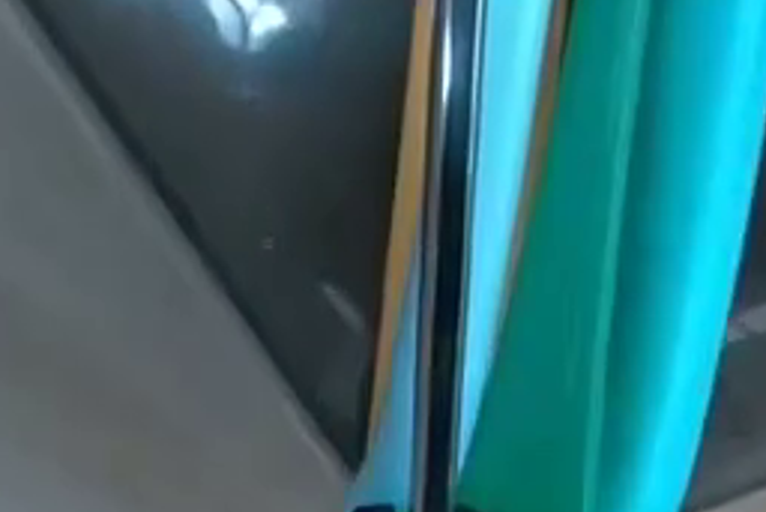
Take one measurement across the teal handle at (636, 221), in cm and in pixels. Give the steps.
True size ~ 2.3 cm
Endpoints: (539, 199), (743, 246)
Size in the image = sqrt((743 - 539)**2 + (246 - 199)**2) = 209 px
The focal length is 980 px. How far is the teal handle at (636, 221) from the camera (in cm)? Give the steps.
Distance from the camera = focal length * true size / size in the image = 980 * 2.3 / 209 = 10.8 cm
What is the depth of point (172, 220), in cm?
12.2
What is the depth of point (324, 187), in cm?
11.9
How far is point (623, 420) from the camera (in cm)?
11.1
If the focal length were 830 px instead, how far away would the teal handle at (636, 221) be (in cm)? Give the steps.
Distance from the camera = focal length * true size / size in the image = 830 * 2.3 / 209 = 9.1 cm
